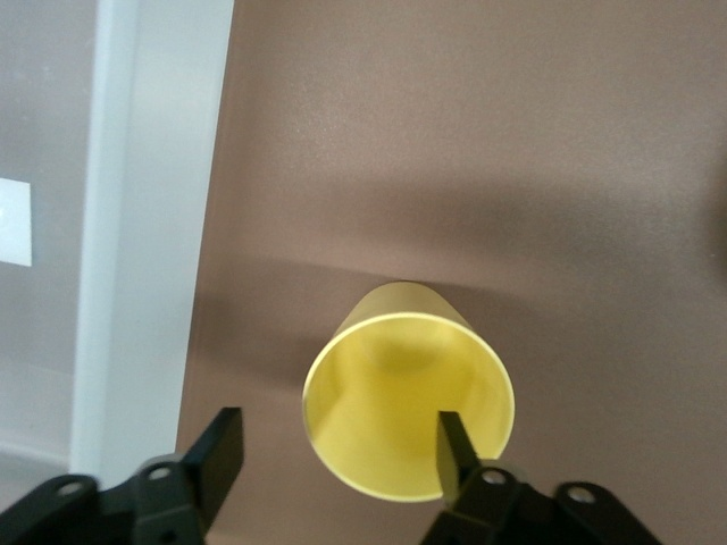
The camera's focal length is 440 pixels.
Input: Would you say the small white label at (x=16, y=246) is left or right of the gripper?
Output: left
Input: Tell me how far the end effector's fingertips are from the yellow cup at (x=404, y=360). (in centimetres) Digits only.
Output: 8.2
Input: In this camera frame, is the small white label at (x=16, y=246) above or below where the gripper is pointing, i.e. should it move up or down?
Output: up
Input: The small white label at (x=16, y=246): still ahead of the fingertips after they advance 5 centimeters in the direction they face? (Y/N)
Output: Y
